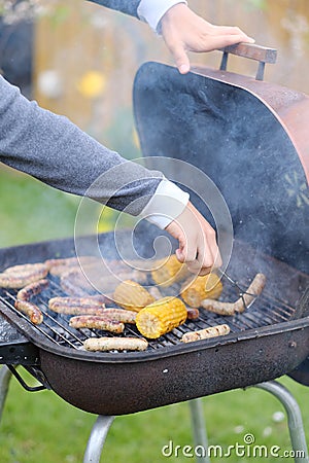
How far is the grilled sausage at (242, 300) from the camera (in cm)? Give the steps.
Endpoints: (202, 308), (265, 277)
Actual size ≈ 13.5 cm
Apparent size = √((265 - 202)² + (308 - 277)²) = 70 px
Focal length ≈ 1130 px
Depth = focal length × actual size / apparent size = 1130 × 13.5 / 70 = 217.9 cm
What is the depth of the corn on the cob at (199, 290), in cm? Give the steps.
Endpoints: (182, 299), (221, 281)
Actual size ≈ 8.3 cm
Apparent size = √((221 - 182)² + (299 - 281)²) = 43 px
Depth = focal length × actual size / apparent size = 1130 × 8.3 / 43 = 218.1 cm
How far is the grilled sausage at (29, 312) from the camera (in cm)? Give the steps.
Endpoints: (16, 299), (42, 322)
Actual size ≈ 6.4 cm
Apparent size = √((42 - 16)² + (322 - 299)²) = 35 px
Depth = focal length × actual size / apparent size = 1130 × 6.4 / 35 = 206.6 cm
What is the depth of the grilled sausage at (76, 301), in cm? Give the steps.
Endpoints: (48, 301), (104, 302)
Actual size ≈ 10.5 cm
Apparent size = √((104 - 48)² + (302 - 301)²) = 56 px
Depth = focal length × actual size / apparent size = 1130 × 10.5 / 56 = 211.9 cm
